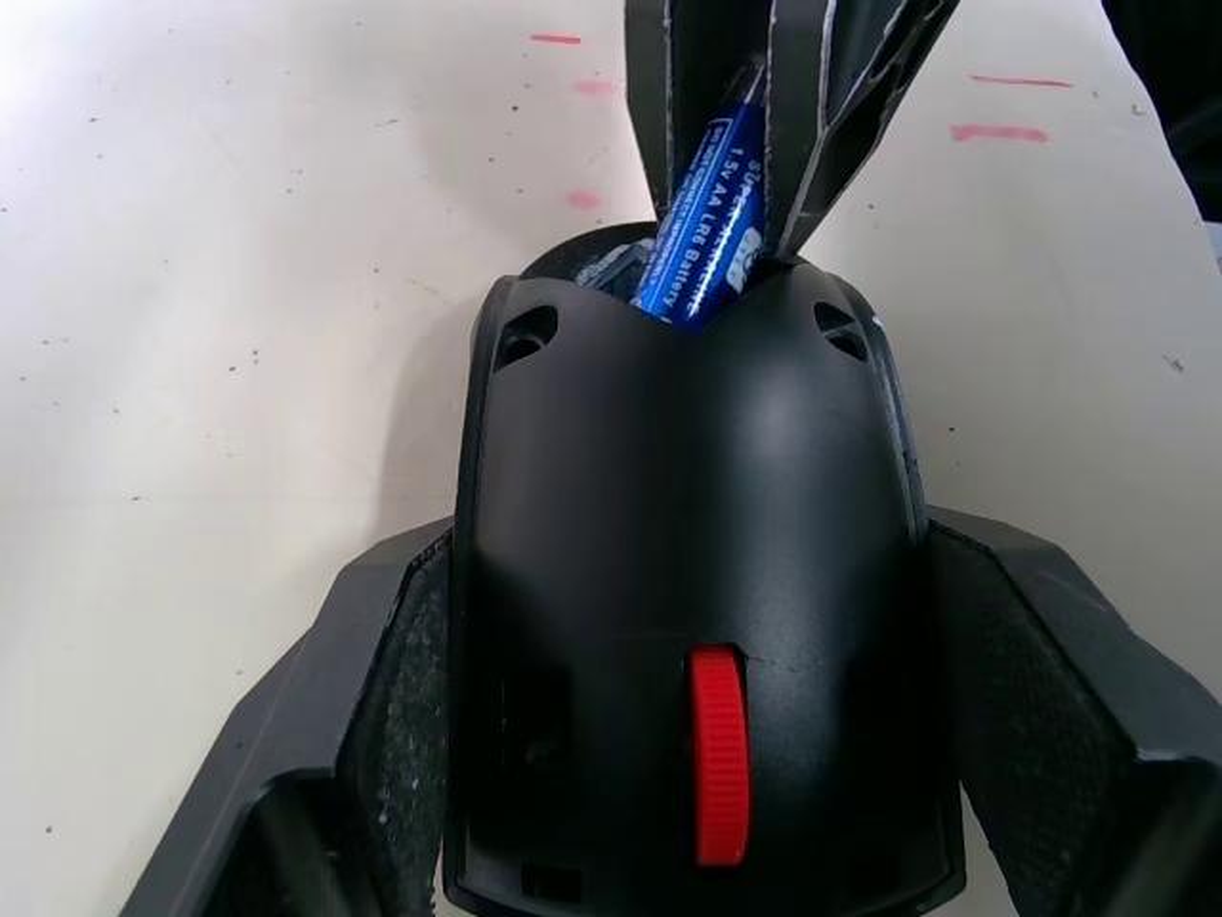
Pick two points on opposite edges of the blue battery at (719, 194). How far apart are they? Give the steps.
True size ≈ 1.2 cm
Edges: (684, 178), (764, 214)
Size in pixels = √((764 − 684)² + (214 − 178)²) = 88 px
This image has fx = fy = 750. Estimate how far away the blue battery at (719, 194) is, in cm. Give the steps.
Depth = focal length × true size / size in pixels = 750 × 1.2 / 88 = 10.2 cm
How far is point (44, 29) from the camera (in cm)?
17.1
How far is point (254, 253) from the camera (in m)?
0.140
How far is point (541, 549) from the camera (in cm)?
8.0
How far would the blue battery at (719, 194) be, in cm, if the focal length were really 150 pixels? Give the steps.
Depth = focal length × true size / size in pixels = 150 × 1.2 / 88 = 2.0 cm
